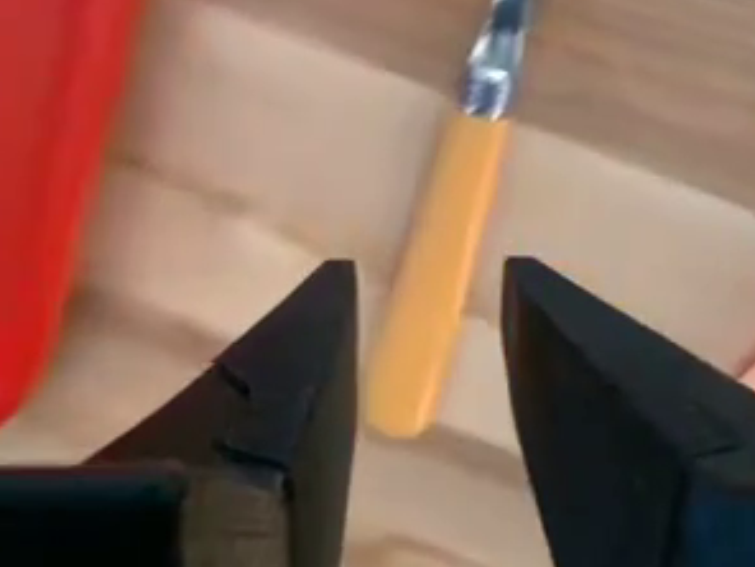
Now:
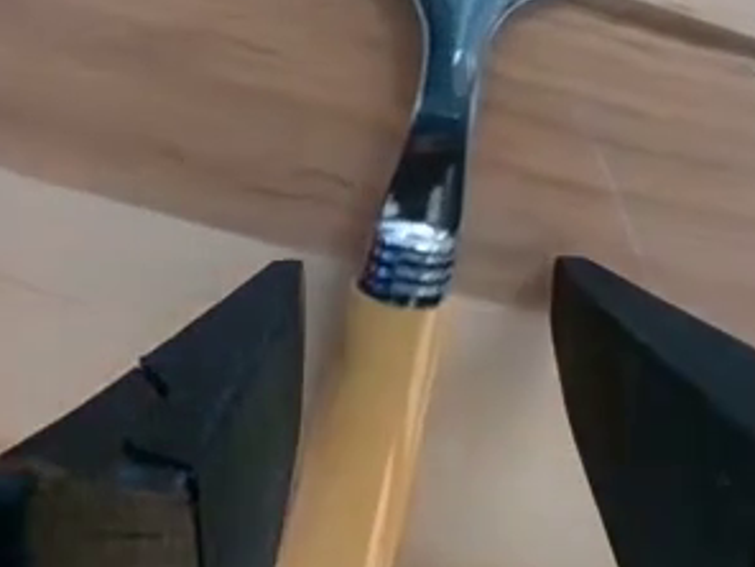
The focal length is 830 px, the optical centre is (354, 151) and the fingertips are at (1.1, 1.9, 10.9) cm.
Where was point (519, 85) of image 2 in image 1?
out of view
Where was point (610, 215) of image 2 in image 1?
[619, 80]
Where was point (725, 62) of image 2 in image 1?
out of view
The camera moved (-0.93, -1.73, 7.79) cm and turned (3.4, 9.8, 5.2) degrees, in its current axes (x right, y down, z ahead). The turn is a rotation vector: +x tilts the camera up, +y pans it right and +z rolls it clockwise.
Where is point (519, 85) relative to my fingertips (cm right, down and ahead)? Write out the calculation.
Same point in image 1: out of view, so can't triangulate
Depth ≈ 10.7 cm
Right of the camera = (x - centre x) · depth / focal length = (519 - 354) · 10.7 / 830 = 2.1 cm
Down from the camera = (y - centre y) · depth / focal length = (85 - 151) · 10.7 / 830 = -0.9 cm
Offset = (right, down, depth) - fingertips = (2.1, -0.9, 10.7) - (1.1, 1.9, 10.9) = (1.0, -2.8, -0.2) cm
Between the fingers? no
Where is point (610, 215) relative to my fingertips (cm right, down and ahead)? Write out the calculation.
Same point in image 1: (619, 80)
Lens distortion: small
Without the rotation = (619, 80) rotated by (-3.4, -9.8, -5.2) degrees = (464, 115)
Disparity in x = 464 - 610 = -146 px
Pixels from centre = 464 - 354 = 110 px
Depth = (focal length · move right - pixels from centre · move ahead) / disparity = (830 · (-0.93) - 110 · 7.79) / (-146) = (-771.9 - 856.9) / (-146) = -1628.8 / (-146) = 11.2 cm
Right of the camera = (x - centre x) · depth / focal length = (610 - 354) · 11.2 / 830 = 3.5 cm
Down from the camera = (y - centre y) · depth / focal length = (215 - 151) · 11.2 / 830 = 0.9 cm
Offset = (right, down, depth) - fingertips = (3.5, 0.9, 11.2) - (1.1, 1.9, 10.9) = (2.4, -1.0, 0.3) cm
Between the fingers? maybe
